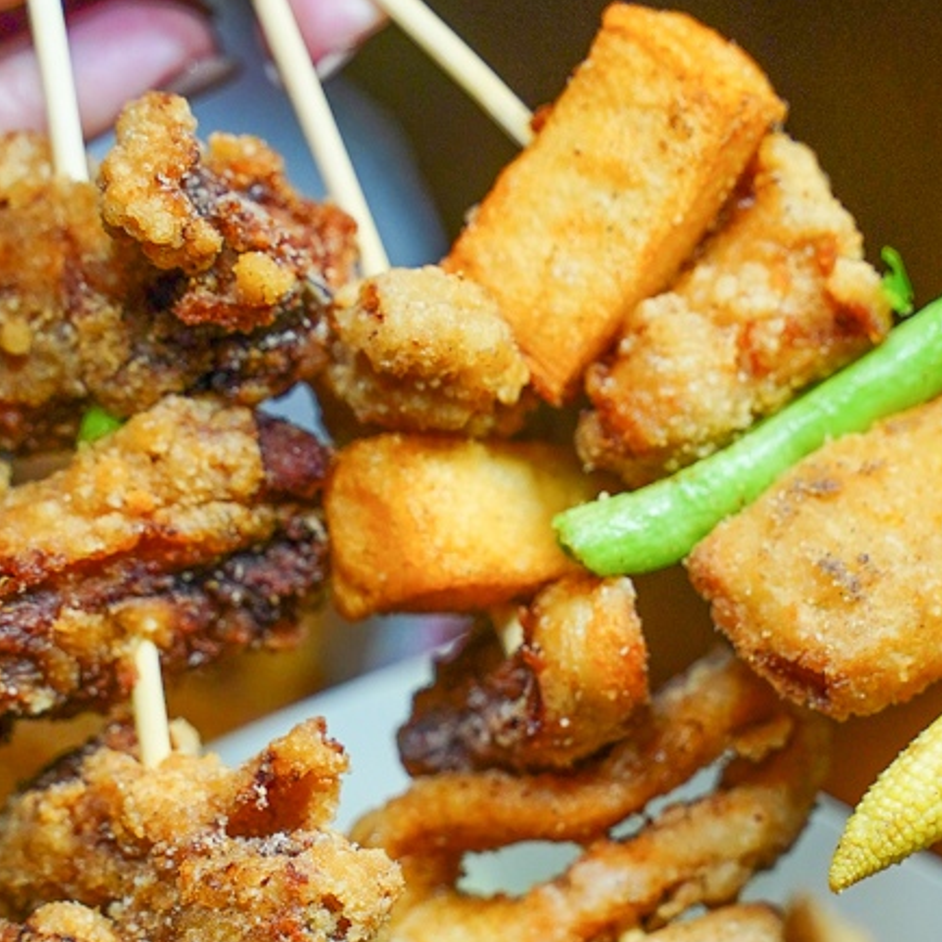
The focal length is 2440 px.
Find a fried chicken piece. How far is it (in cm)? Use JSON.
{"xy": [72, 283], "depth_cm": 24.7}
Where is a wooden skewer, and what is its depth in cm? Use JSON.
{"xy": [150, 760], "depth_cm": 24.2}
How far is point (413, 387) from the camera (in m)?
0.239
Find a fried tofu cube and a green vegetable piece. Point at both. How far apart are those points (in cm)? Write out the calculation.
Fried tofu cube: pixel (617, 185), depth ≈ 24.3 cm
Green vegetable piece: pixel (799, 428), depth ≈ 24.7 cm
Offset across the image ≈ 3.0 cm
Depth offset = 24.7 − 24.3 = 0.4 cm
Distance = √(offset across the image² + depth offset²) = √(3.0² + 0.4²) = 3.0 cm
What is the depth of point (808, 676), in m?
0.234
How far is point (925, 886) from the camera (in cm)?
33.1
